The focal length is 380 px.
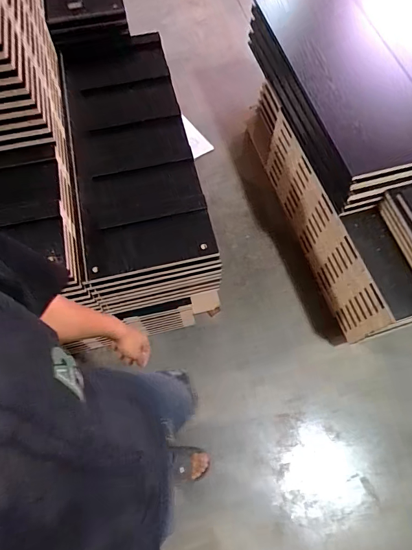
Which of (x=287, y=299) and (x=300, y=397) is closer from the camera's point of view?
(x=300, y=397)

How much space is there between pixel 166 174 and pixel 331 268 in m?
0.697

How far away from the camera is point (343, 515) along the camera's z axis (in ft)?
4.202

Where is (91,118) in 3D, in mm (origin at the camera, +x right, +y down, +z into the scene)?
(-362, -492, 1209)

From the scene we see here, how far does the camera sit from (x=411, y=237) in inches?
45.38

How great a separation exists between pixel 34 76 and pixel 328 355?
129.3 cm

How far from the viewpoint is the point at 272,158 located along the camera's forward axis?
1607mm

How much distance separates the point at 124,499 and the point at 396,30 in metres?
2.141

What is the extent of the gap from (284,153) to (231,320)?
68.6 centimetres

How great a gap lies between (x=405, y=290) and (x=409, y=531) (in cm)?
77.6

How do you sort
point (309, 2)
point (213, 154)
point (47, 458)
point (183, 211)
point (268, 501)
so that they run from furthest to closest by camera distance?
point (213, 154) → point (309, 2) → point (268, 501) → point (183, 211) → point (47, 458)

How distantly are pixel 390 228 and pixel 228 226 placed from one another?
29.80 inches

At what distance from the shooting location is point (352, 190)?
3.746 ft

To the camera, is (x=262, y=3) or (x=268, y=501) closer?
(x=268, y=501)

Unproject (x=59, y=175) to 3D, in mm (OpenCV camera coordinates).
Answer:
(-385, -262, 1013)

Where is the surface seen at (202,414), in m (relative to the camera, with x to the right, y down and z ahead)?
(-0.013, 0.514, 1.415)

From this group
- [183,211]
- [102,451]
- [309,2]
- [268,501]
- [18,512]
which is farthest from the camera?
[309,2]

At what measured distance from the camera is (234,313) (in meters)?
1.564

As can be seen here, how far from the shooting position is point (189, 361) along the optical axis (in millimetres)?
1479

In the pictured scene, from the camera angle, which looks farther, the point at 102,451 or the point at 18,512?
the point at 102,451

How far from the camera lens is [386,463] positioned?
1315mm

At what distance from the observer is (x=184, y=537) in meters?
1.269

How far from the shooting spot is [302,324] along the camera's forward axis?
1525 millimetres
